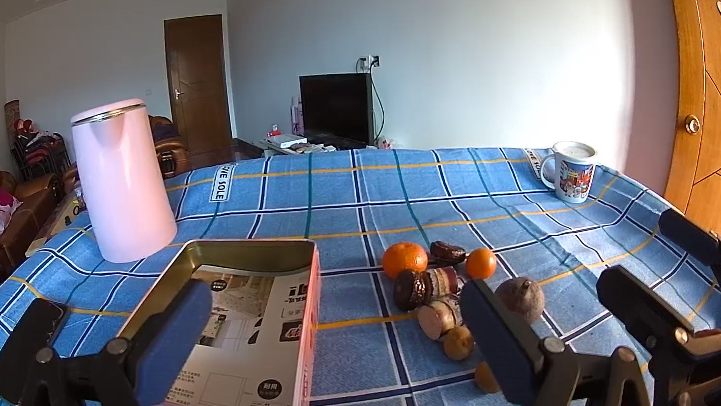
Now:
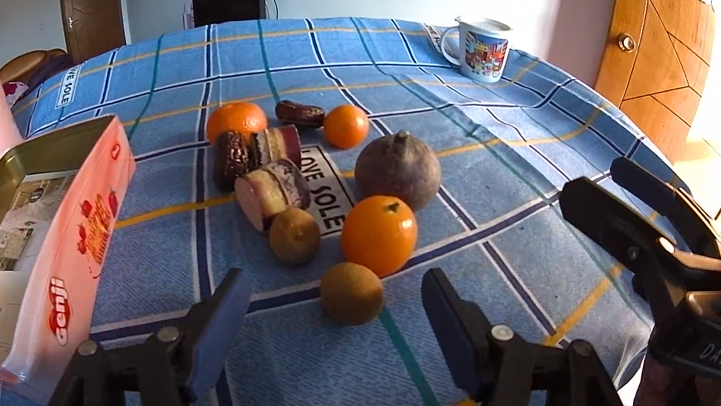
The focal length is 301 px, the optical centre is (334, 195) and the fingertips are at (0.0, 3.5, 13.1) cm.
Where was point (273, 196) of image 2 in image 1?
[448, 319]
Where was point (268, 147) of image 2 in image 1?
[438, 284]
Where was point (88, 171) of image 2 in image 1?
[311, 290]
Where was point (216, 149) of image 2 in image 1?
[395, 280]
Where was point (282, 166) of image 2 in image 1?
[453, 299]
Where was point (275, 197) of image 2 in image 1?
[449, 319]
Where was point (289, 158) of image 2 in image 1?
[451, 291]
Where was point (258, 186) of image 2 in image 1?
[440, 313]
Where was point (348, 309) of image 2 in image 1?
[490, 385]
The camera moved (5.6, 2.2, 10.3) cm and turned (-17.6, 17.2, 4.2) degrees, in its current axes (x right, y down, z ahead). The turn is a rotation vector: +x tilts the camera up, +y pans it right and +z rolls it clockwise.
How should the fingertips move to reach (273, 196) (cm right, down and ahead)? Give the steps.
Same point in image 1: (448, 319)
Lens distortion: too large to triangulate
Depth by eye ≈ 14.8 cm
Right of the camera = (x - centre x) * depth / focal length = (273 - 334) * 14.8 / 301 = -3.0 cm
Down from the camera = (y - centre y) * depth / focal length = (196 - 195) * 14.8 / 301 = 0.0 cm
From the fingertips = (right, down, depth) - fingertips = (-3.0, 0.0, 14.8) - (0.0, 3.5, 13.1) = (-3.0, -3.5, 1.7) cm
Between the fingers? no
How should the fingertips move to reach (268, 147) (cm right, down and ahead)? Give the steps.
Same point in image 1: (438, 284)
Lens distortion: too large to triangulate
Depth by eye ≈ 17.8 cm
Right of the camera = (x - centre x) * depth / focal length = (268 - 334) * 17.8 / 301 = -3.9 cm
Down from the camera = (y - centre y) * depth / focal length = (147 - 195) * 17.8 / 301 = -2.8 cm
From the fingertips = (right, down, depth) - fingertips = (-3.9, -2.8, 17.8) - (0.0, 3.5, 13.1) = (-3.9, -6.3, 4.7) cm
Between the fingers? no
